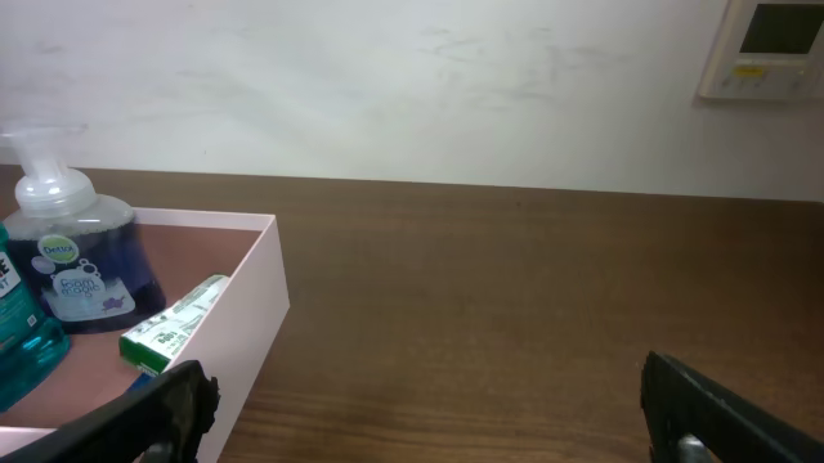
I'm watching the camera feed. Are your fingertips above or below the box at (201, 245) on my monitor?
Below.
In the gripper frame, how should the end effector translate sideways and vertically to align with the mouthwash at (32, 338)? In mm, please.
262 millimeters left, 117 millimeters down.
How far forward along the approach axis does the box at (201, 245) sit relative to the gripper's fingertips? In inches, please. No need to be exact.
9 inches.
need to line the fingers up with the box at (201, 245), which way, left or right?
Left.
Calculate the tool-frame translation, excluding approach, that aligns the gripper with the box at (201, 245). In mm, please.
171 millimeters left, 81 millimeters down.
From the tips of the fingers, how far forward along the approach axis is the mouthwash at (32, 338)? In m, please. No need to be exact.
0.16 meters.
